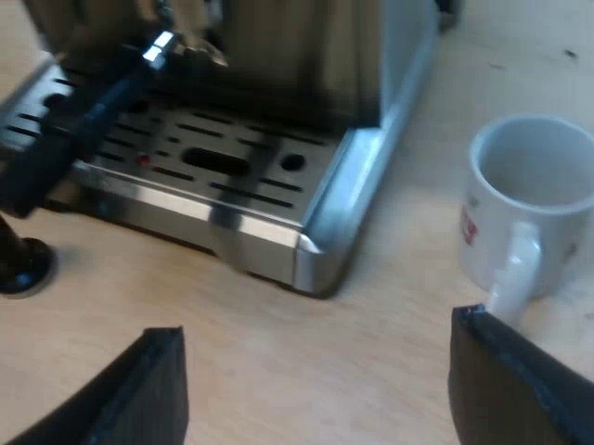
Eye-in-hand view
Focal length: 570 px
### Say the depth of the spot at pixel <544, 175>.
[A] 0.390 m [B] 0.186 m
A

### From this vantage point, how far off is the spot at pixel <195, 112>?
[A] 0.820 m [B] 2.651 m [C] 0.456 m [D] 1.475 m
C

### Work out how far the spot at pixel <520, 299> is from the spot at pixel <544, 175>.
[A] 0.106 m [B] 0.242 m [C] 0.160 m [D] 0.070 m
A

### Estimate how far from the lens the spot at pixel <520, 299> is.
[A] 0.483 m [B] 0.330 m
B

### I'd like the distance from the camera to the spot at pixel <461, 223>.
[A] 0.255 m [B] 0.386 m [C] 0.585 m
B

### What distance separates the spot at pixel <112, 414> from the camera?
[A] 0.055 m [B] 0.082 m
B

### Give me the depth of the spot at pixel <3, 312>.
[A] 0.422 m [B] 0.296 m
A

